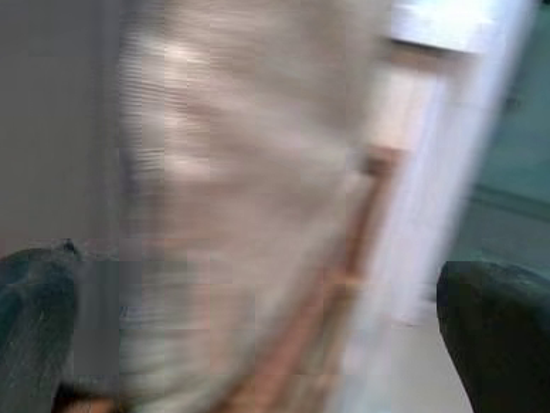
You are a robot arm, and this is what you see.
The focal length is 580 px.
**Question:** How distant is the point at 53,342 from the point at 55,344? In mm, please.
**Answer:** The distance is about 2mm.

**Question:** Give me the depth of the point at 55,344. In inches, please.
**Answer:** 3.4in from the camera.

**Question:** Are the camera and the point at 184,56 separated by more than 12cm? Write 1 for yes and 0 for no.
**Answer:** 1

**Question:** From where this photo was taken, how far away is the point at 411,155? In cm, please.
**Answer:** That's 74.5cm.

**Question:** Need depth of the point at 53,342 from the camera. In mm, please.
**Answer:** 83mm.

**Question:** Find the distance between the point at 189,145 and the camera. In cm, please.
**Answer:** The point at 189,145 sits about 23.4cm away.

